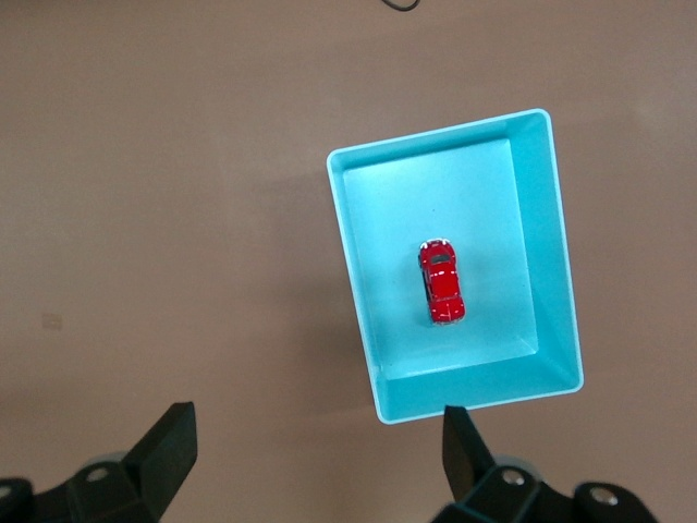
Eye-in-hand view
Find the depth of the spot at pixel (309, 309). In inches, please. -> Depth: 22.8 in.
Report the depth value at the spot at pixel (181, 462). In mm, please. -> Approximately 137 mm.
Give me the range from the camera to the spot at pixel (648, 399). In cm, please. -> Roughly 58.1 cm from the viewpoint.
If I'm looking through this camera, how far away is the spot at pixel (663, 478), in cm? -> It's about 59.6 cm away.
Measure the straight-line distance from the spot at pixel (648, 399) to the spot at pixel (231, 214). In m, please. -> About 0.629 m.
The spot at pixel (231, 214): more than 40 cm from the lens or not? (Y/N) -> Y
